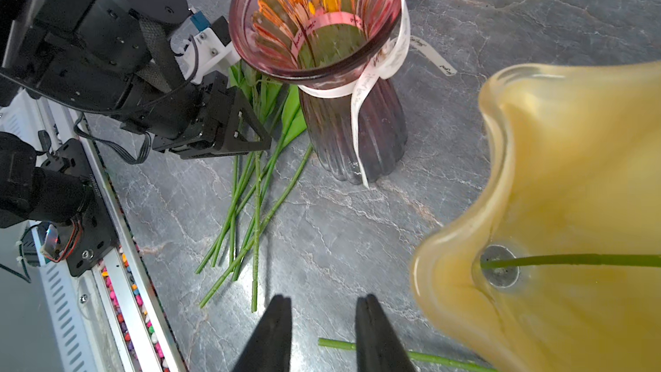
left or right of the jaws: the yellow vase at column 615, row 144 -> right
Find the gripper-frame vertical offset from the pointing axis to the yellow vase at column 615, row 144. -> up 3.4 cm
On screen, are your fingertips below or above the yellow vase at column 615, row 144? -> below
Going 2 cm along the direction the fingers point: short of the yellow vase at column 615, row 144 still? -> yes
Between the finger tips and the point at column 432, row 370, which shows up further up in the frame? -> the finger tips
